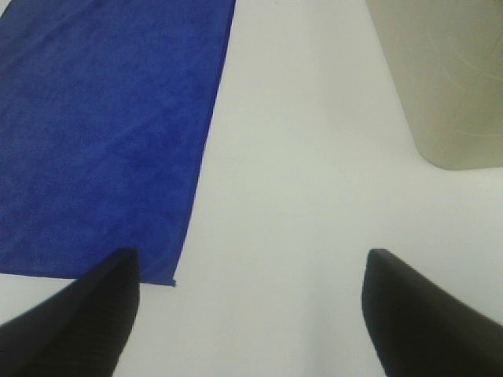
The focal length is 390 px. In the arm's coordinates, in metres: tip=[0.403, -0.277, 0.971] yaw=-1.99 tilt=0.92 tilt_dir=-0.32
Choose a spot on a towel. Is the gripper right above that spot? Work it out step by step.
Towel: pixel (103, 133)
Spot straight below the gripper: (279, 359)
Error right in the image ~ -0.179 m
Error up in the image ~ 0.221 m
Image right, in the arm's axes = (cos(yaw), sin(yaw)) = (cos(-1.99), sin(-1.99)) = (-0.407, -0.913)
Image up, in the arm's axes = (-sin(yaw), cos(yaw)) = (0.913, -0.407)
Move = error right * image right + error up * image up = -0.179 * (-0.407, -0.913) + 0.221 * (0.913, -0.407) = (0.275, 0.073) m
New position = tip + move = (0.403, -0.277) + (0.275, 0.073) = (0.678, -0.204) m
Length of the move = sqrt(0.275**2 + 0.073**2) = 0.285 m
Lined up (within 0.02 m)? 0.285 >= 0.02, so no
